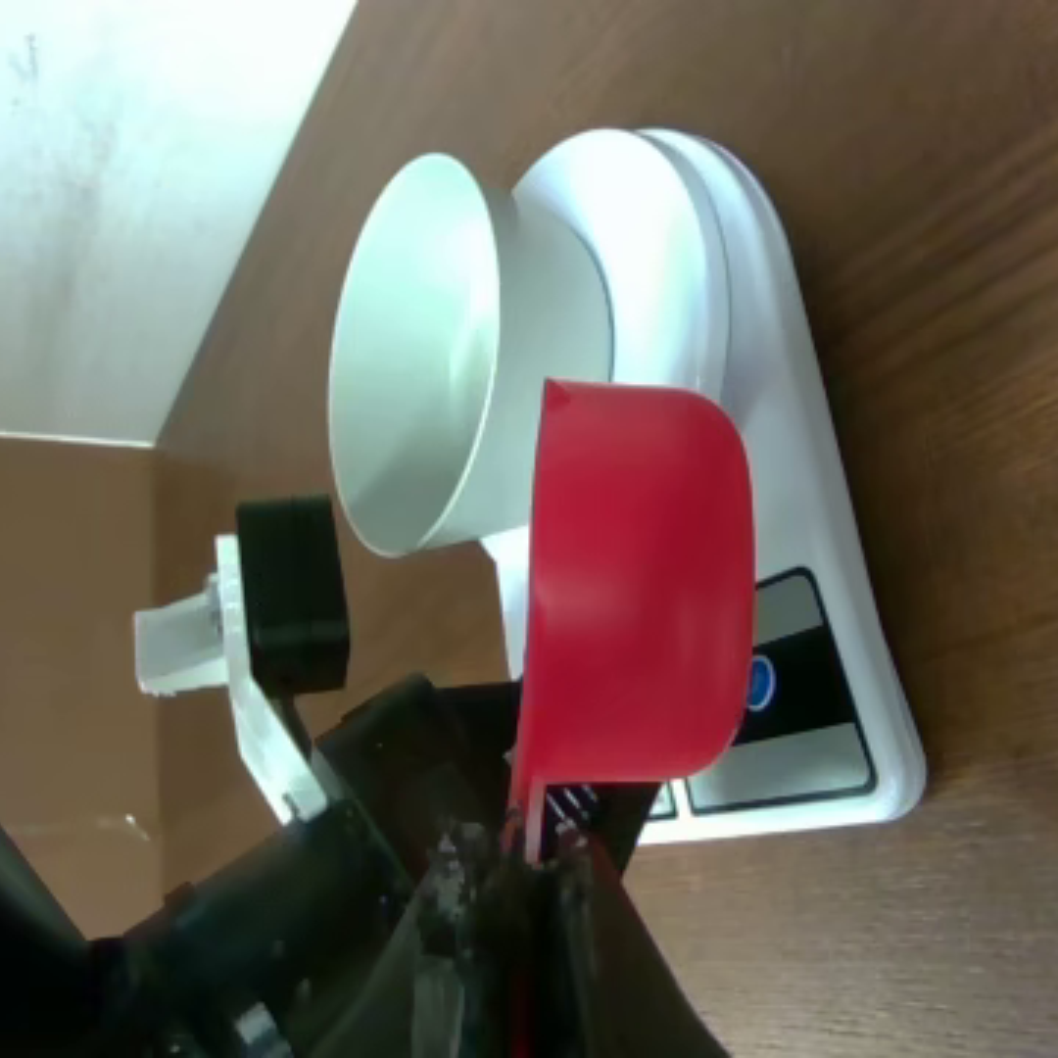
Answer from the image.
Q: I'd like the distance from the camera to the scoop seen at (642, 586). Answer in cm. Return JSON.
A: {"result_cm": 10.8}
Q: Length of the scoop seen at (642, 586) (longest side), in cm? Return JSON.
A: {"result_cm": 4.8}
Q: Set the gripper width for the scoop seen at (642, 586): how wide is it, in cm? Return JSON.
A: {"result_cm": 2.5}
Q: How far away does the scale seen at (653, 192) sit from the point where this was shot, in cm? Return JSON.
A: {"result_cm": 26.6}
